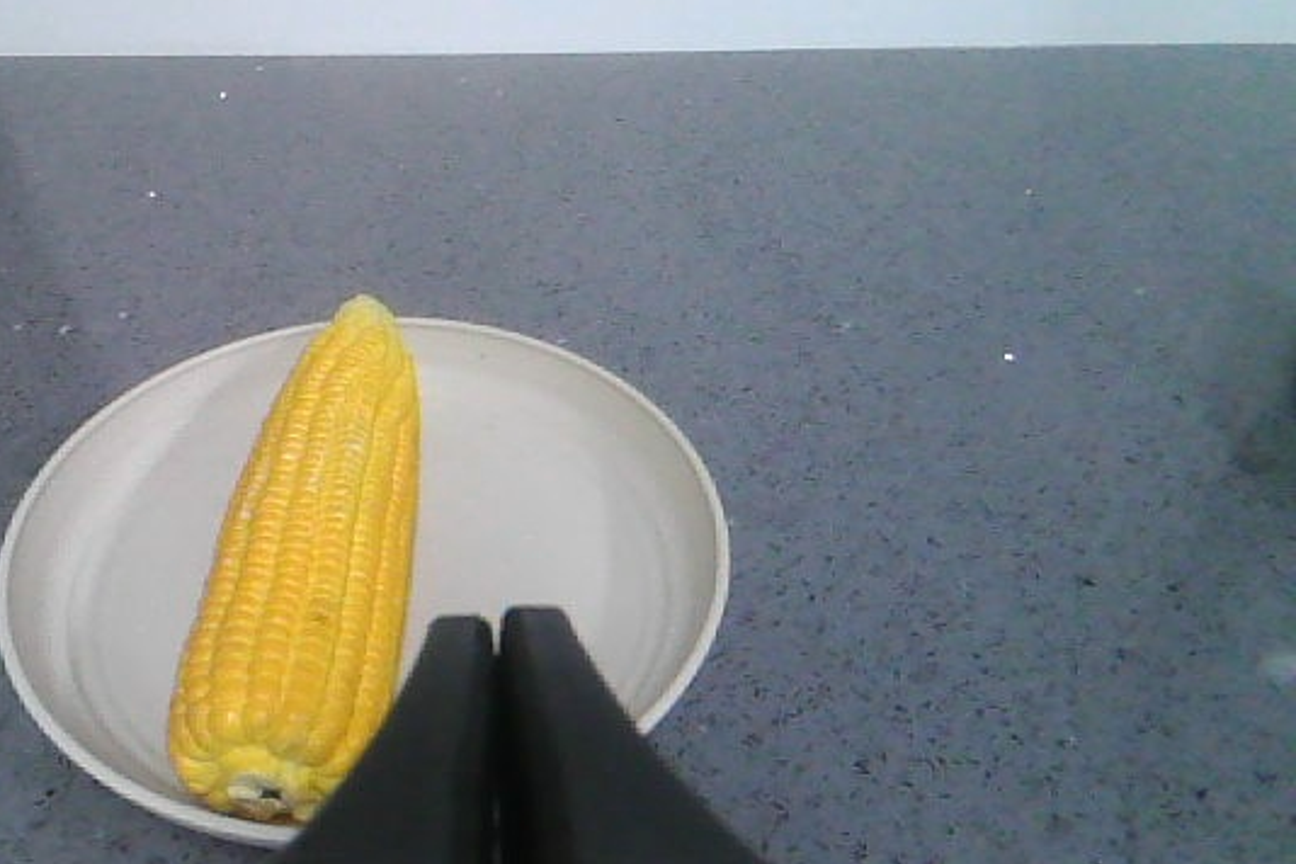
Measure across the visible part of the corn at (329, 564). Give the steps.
Real size: about 5.0 cm
Endpoints: (222, 532), (408, 588)
Apparent size = sqrt((408 - 222)^2 + (588 - 532)^2) = 194 px
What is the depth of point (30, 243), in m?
0.51
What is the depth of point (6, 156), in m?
0.57
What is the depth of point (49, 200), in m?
0.54
